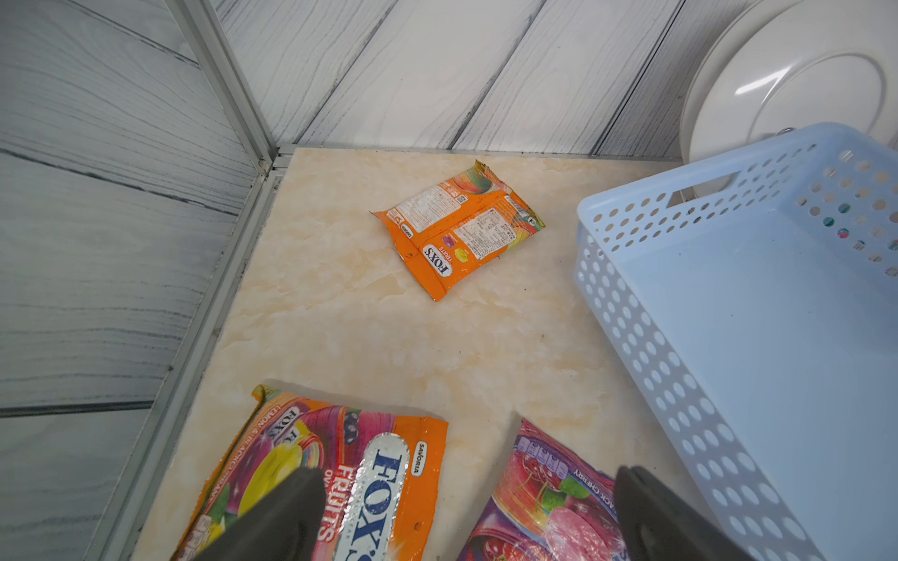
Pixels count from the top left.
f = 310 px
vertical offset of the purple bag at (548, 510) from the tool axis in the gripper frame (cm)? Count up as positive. -14.4
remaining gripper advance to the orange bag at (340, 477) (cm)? 8.3
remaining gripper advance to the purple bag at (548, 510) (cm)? 7.5
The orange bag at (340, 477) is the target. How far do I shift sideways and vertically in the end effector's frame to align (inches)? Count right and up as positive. -3.3, -4.8
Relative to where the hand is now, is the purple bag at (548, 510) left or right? right
